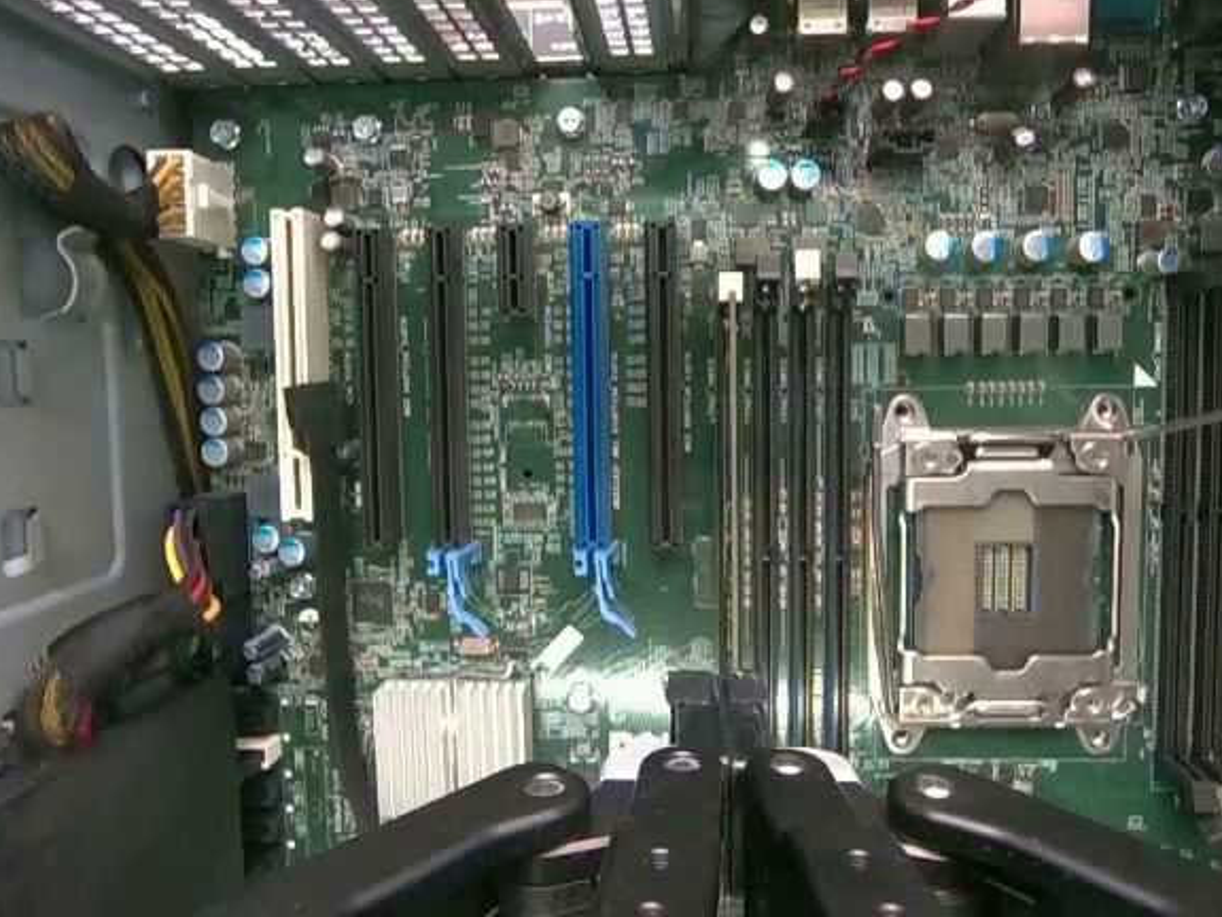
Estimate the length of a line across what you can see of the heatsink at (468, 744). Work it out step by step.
Real size ≈ 4.5 cm
Endpoints: (376, 751), (530, 740)
Apparent size = √((530 − 376)² + (751 − 740)²) = 154 px
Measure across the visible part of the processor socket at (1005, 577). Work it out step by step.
Real size ≈ 8.4 cm
Endpoints: (1005, 429), (1005, 727)
Apparent size = 727 − 429 = 298 px
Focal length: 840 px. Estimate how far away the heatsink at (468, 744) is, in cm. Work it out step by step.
Distance = focal length × real size / apparent size = 840 × 4.5 / 154 = 24.5 cm
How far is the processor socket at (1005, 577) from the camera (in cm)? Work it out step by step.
Distance = focal length × real size / apparent size = 840 × 8.4 / 298 = 23.7 cm
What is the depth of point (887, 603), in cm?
23.8
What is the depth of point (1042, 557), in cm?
23.4
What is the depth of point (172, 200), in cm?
21.7
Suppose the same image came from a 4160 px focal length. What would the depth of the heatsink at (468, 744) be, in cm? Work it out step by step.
Distance = focal length × real size / apparent size = 4160 × 4.5 / 154 = 121.6 cm
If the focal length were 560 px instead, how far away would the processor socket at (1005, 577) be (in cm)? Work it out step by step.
Distance = focal length × real size / apparent size = 560 × 8.4 / 298 = 15.8 cm
